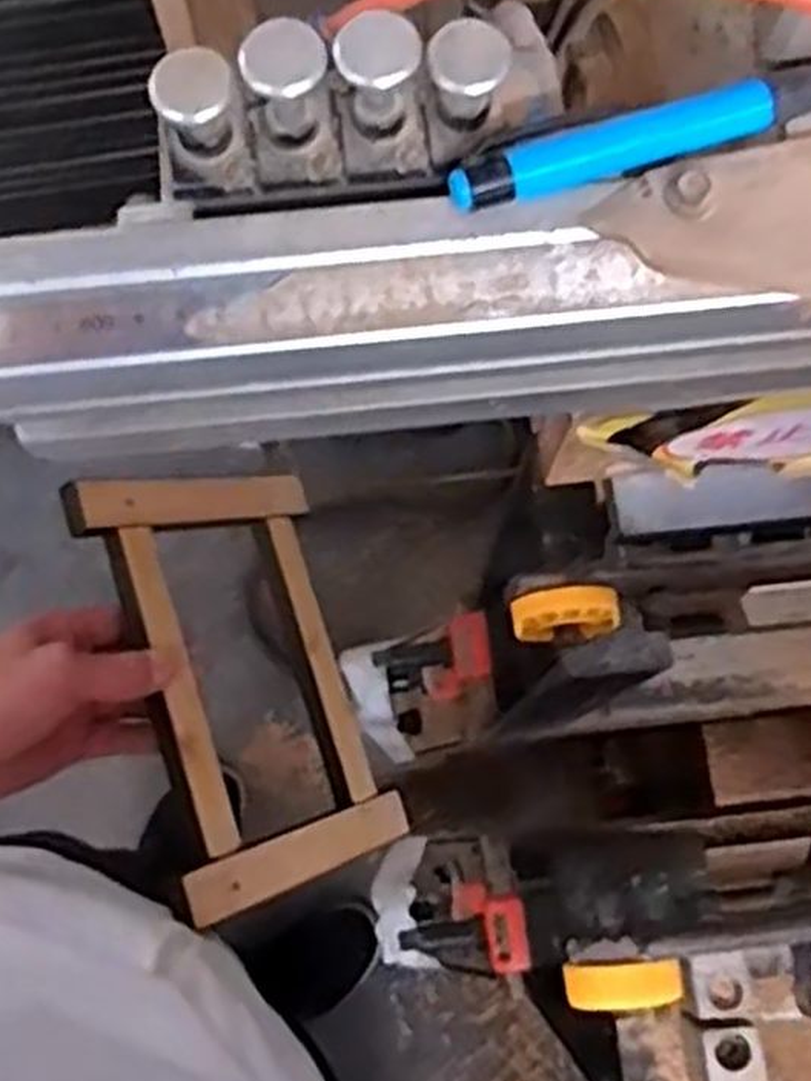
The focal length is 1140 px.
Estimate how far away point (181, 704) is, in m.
0.65
